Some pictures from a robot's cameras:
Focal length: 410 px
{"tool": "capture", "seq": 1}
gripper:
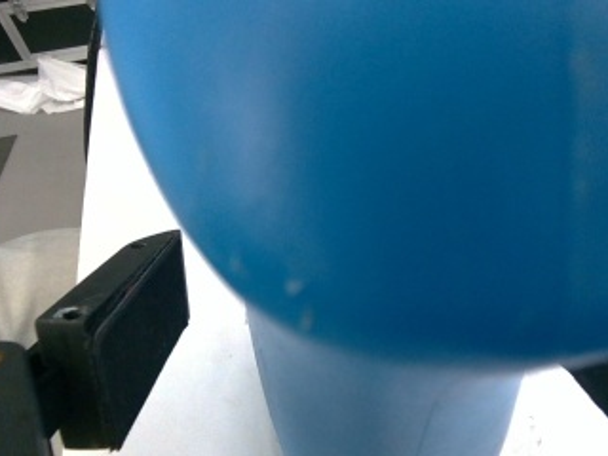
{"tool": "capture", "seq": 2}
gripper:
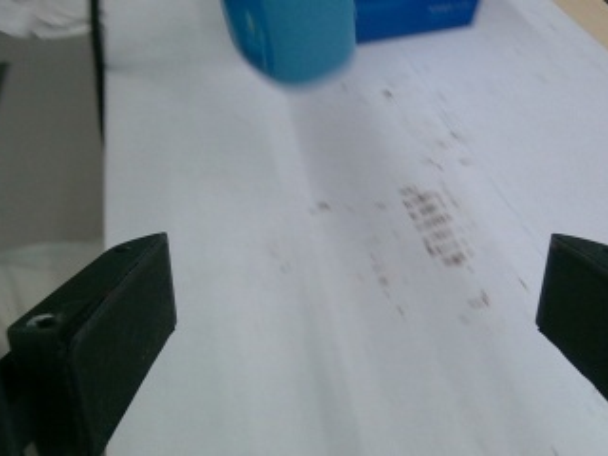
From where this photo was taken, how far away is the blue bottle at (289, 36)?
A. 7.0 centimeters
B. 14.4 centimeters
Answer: B
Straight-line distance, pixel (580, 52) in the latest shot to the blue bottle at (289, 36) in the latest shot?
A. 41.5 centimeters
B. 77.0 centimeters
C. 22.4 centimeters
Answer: A
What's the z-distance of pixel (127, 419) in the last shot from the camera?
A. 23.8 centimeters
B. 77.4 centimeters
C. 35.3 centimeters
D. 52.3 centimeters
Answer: A
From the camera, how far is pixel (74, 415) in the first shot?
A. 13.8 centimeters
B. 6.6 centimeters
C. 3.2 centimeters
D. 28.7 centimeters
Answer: B
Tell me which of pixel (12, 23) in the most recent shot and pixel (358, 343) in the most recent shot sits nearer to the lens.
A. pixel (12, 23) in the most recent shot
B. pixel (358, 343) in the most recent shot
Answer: B
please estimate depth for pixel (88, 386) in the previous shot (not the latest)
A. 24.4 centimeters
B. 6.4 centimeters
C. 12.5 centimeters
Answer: B
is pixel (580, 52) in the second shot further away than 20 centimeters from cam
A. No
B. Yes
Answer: B
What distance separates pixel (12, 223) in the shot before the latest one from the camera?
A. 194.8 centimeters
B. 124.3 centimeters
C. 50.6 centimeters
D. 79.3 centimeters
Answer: B
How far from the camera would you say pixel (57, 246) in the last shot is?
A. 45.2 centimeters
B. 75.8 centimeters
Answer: A
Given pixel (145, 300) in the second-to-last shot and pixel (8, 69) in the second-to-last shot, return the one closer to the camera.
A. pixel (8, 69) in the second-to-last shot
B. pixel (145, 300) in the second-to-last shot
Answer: B
